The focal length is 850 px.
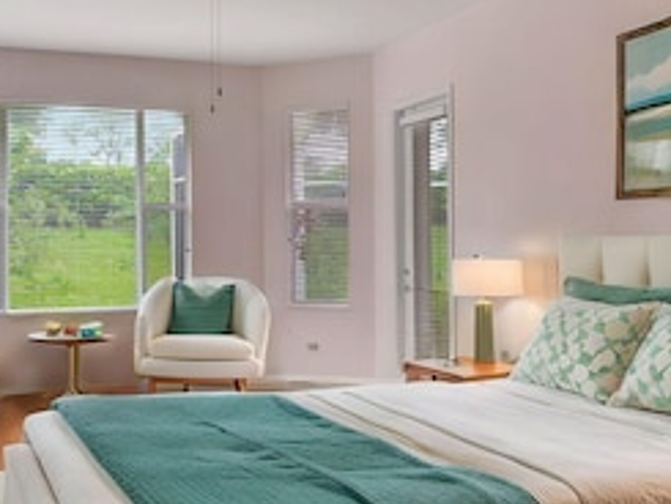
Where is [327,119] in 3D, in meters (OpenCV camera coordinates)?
(-0.09, -1.05, 6.74)

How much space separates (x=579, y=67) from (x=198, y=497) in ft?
10.4

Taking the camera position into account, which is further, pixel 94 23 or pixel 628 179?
pixel 94 23

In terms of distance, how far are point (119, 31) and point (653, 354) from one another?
405cm

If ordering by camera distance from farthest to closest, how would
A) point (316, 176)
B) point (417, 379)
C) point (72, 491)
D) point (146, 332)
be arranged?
point (316, 176)
point (146, 332)
point (417, 379)
point (72, 491)

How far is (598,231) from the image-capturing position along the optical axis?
4.26m

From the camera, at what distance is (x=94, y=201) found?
642cm

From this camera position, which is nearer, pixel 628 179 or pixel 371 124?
pixel 628 179

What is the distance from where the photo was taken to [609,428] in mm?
2840

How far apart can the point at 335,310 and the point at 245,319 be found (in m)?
0.97

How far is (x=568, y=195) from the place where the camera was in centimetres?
446

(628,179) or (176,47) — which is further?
(176,47)

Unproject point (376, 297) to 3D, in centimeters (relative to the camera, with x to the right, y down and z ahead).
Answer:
(28, 34, 645)

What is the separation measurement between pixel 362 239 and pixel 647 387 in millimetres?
3637

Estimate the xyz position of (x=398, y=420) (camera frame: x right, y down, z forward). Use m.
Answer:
(0.20, 0.58, 2.95)

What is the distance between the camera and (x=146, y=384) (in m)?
6.28

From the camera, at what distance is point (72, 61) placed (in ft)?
20.6

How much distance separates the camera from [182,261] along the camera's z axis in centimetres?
673

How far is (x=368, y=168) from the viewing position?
258 inches

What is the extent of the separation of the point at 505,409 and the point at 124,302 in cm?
409

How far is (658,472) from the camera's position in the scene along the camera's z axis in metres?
2.35

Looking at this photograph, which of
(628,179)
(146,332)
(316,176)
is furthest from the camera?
(316,176)

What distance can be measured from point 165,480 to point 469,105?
3.67 meters
